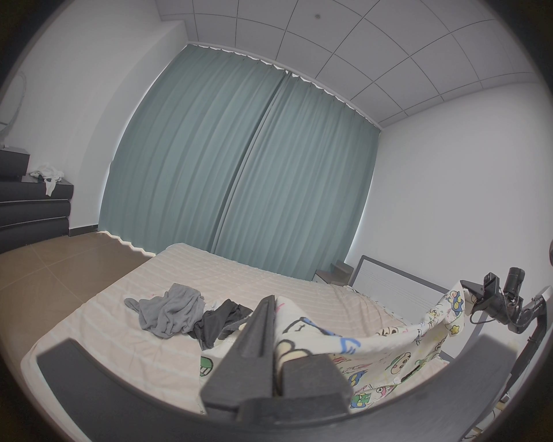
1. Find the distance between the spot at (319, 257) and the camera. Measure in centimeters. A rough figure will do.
189 centimeters
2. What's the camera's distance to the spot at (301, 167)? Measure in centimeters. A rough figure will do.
169 centimeters
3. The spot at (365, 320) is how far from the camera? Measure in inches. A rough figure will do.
33 inches
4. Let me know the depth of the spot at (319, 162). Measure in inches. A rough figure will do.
69 inches
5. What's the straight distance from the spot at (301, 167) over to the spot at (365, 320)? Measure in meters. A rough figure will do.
1.63 meters
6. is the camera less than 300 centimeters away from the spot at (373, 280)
yes
